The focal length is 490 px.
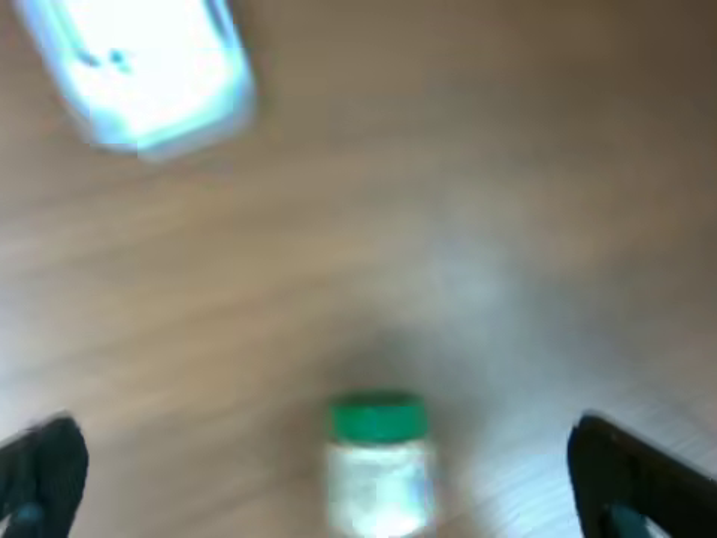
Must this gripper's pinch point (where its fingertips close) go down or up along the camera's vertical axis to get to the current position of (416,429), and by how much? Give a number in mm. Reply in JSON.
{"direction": "down", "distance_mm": 68}

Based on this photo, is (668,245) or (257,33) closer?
(257,33)

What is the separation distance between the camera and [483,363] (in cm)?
40.7

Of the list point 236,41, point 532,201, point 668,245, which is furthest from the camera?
point 668,245

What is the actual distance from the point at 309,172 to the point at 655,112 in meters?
0.384

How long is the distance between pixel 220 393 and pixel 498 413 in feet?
0.747

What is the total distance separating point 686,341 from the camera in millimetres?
497

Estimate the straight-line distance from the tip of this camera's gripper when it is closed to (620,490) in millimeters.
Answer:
51

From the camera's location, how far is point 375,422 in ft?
0.976

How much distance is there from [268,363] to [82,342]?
0.398 ft

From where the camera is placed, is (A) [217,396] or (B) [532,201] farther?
(B) [532,201]

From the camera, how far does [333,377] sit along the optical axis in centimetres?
35.8

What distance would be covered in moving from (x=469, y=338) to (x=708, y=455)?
29.6 centimetres

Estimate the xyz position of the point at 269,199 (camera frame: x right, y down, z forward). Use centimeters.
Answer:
(-6.6, -5.1, 35.4)

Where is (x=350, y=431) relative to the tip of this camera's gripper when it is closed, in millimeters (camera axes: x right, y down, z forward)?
(1, 67, 206)

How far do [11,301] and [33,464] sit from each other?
10.50 inches

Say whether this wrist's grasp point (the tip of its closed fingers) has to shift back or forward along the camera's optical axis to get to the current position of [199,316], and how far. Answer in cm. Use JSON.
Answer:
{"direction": "forward", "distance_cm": 23.2}

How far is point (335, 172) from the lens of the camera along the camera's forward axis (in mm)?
376

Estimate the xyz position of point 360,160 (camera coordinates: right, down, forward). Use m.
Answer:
(0.001, -0.086, 0.385)

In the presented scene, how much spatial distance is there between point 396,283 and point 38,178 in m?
0.261

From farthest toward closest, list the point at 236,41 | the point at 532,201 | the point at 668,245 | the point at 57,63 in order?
the point at 668,245 > the point at 532,201 > the point at 236,41 > the point at 57,63

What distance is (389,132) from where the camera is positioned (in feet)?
1.302

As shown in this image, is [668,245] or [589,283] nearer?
[589,283]

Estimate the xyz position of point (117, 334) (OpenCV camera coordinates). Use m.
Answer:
(-0.158, 0.042, 0.307)

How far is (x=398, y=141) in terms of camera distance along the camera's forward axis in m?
0.400

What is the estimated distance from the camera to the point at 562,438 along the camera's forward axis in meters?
0.429

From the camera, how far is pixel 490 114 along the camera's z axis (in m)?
0.437
